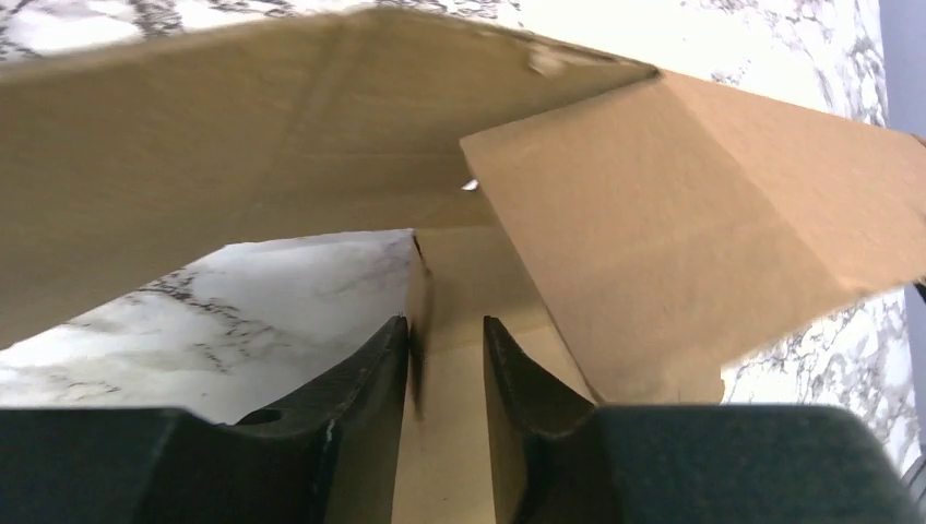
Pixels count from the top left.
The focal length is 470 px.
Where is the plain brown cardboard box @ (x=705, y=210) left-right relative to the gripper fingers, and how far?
right 4 cm
